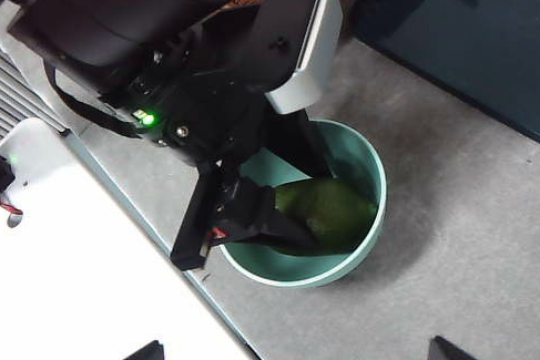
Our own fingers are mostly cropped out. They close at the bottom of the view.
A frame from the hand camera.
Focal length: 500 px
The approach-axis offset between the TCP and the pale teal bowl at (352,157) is 23.7 cm.
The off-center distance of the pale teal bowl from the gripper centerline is 3.8 cm right.
